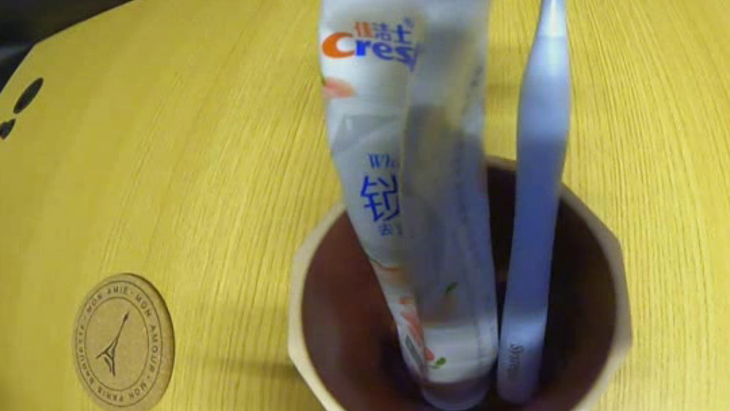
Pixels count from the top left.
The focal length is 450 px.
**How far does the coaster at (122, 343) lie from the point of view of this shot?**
Roughly 22.2 cm

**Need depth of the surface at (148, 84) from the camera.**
Roughly 31.7 cm

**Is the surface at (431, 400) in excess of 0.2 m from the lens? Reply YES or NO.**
NO

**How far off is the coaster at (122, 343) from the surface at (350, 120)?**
Roughly 22.8 cm

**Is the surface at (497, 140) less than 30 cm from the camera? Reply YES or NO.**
YES

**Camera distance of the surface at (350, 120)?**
Roughly 8.7 cm

